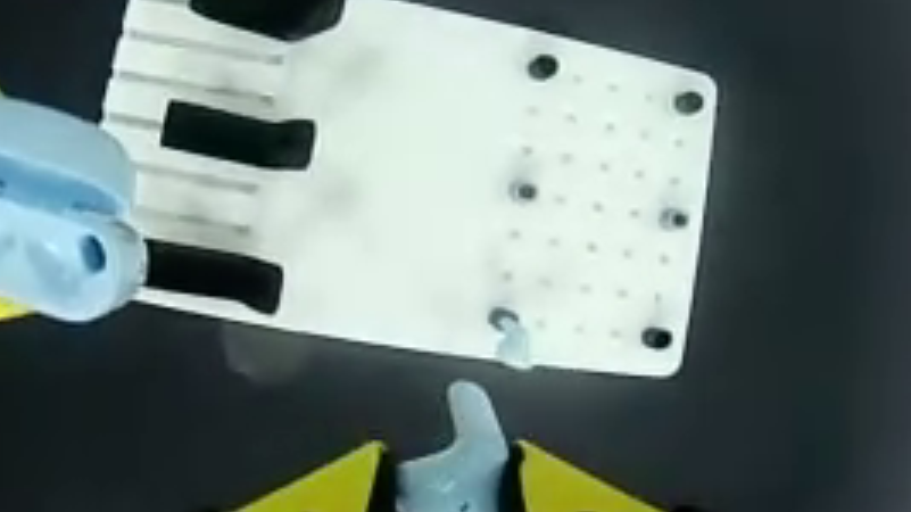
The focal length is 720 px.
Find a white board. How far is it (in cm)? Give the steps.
Pixel: (469, 189)
Endpoints: (373, 342), (433, 9)
Apparent size = sqrt((433 - 373)^2 + (342 - 9)^2) = 338 px
Physical size ≈ 15.6 cm
Distance = focal length * physical size / apparent size = 720 * 15.6 / 338 = 33.2 cm
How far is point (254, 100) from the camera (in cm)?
31.2
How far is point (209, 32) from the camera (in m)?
0.31
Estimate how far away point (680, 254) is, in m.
0.36
